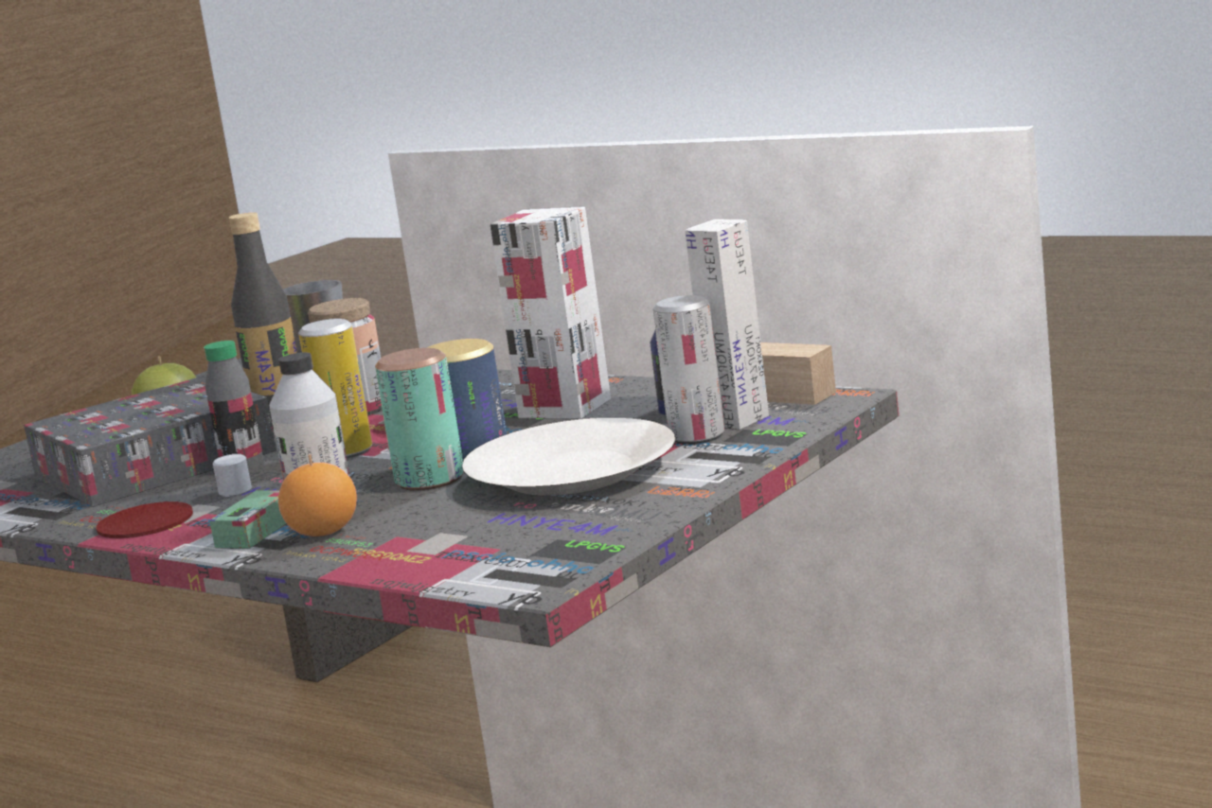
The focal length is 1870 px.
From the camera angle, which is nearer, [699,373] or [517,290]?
[699,373]

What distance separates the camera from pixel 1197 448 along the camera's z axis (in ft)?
13.306

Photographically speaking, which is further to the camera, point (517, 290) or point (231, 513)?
point (517, 290)

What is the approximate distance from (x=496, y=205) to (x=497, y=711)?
2.575 ft

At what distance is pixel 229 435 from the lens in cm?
185.6

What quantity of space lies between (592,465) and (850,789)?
92.8 centimetres

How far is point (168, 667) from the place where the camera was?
11.855ft

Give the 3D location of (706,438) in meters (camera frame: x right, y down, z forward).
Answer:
(0.095, 0.033, 1.760)

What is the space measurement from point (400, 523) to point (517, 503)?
105mm

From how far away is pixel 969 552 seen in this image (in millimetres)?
2258

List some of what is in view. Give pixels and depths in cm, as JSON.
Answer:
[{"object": "coaster", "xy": [144, 519], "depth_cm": 174.8}, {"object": "bottle", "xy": [231, 405], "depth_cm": 184.9}]

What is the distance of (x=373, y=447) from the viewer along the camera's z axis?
1898 millimetres

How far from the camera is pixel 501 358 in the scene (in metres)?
2.596

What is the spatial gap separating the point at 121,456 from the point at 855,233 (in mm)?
899

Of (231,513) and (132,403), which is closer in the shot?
(231,513)

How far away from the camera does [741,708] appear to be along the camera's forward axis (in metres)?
2.533

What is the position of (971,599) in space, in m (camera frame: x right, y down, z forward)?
(0.444, 0.238, 2.276)

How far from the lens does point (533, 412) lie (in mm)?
1923
